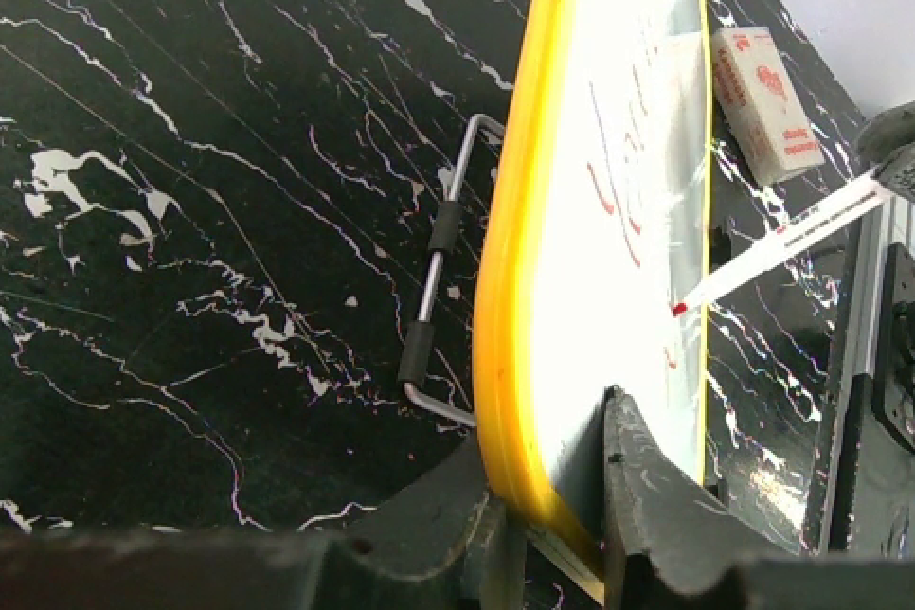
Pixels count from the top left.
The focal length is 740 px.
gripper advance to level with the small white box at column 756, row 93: 14.8 in
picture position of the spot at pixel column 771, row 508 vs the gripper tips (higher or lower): lower
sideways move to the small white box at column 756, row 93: right: 5.2 in
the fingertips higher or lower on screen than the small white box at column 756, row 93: lower
